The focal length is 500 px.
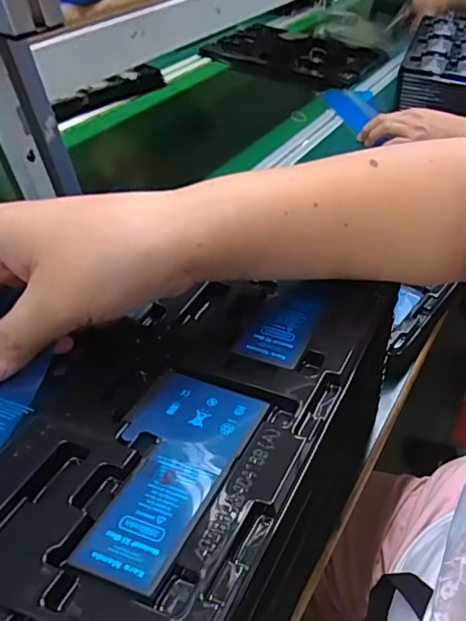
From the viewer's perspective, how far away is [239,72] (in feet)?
3.664

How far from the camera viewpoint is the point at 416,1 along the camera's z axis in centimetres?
116.2

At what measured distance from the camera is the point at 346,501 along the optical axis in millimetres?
367

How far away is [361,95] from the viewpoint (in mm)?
980

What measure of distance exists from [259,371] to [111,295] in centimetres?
8.1

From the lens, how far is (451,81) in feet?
2.763

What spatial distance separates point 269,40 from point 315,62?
0.158 m

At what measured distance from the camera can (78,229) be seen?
0.243 m

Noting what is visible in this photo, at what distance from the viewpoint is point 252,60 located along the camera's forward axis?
110.8cm

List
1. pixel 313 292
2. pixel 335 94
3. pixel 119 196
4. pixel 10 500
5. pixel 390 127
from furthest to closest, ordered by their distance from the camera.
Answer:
1. pixel 335 94
2. pixel 390 127
3. pixel 313 292
4. pixel 119 196
5. pixel 10 500

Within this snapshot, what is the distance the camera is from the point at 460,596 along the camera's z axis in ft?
0.885

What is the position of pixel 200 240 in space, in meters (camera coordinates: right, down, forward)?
(-0.011, -0.029, 0.246)

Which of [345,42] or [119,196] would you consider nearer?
[119,196]

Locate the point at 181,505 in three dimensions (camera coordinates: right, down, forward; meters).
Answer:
(-0.020, 0.085, 0.217)

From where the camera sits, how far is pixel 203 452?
23.7 cm

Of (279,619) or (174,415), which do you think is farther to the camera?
(279,619)

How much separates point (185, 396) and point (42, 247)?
90 mm

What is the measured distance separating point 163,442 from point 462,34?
3.525 ft

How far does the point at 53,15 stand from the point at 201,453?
295 mm

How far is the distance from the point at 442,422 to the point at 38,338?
4.044 feet

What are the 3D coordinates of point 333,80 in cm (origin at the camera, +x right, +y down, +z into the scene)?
(21.4, -44.1, 105.3)

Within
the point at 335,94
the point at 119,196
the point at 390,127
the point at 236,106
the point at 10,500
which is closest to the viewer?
the point at 10,500

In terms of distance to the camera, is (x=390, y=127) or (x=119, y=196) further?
(x=390, y=127)
